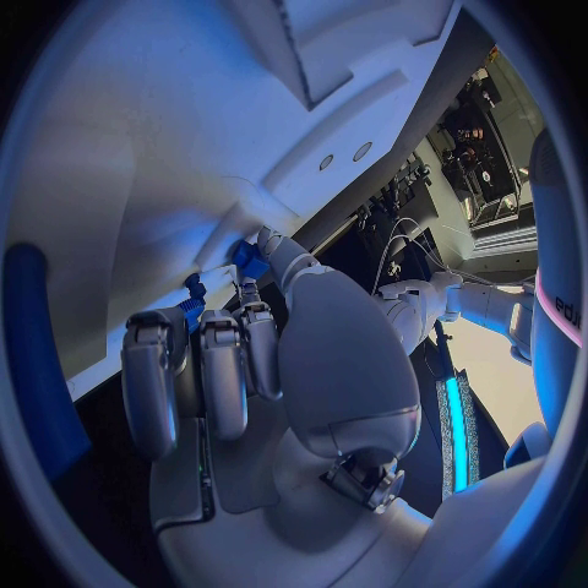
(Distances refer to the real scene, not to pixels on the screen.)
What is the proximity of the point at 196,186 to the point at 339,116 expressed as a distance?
0.085 meters

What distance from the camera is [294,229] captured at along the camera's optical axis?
8.51 inches

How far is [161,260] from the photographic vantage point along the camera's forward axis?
0.080 metres

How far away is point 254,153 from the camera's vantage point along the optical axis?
0.071 metres

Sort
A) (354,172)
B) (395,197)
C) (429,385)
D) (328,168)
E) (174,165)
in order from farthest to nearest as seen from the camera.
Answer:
(429,385)
(395,197)
(354,172)
(328,168)
(174,165)

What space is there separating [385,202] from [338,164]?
74.8cm

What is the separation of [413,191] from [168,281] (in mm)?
1616

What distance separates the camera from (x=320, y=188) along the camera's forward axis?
142 mm

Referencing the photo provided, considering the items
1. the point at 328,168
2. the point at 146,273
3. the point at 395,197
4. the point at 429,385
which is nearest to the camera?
the point at 146,273

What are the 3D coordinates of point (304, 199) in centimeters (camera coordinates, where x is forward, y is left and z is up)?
(13.9, -1.4, 6.8)

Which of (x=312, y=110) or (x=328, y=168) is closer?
(x=312, y=110)

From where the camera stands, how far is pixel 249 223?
0.114 m

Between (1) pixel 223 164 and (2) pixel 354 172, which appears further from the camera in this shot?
(2) pixel 354 172

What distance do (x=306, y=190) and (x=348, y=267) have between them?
243.2 cm

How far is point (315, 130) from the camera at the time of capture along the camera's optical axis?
0.257ft

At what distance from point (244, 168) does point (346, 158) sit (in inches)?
3.56

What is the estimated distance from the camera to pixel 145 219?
0.052 m

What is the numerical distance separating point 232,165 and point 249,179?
0.018m

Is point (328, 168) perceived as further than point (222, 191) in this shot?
Yes

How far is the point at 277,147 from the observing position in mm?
77

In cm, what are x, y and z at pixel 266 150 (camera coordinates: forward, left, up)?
(7.4, 1.2, 6.0)

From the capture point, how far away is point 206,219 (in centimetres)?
8.6

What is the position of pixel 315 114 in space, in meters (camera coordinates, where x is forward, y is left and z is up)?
(0.068, -0.014, 0.078)
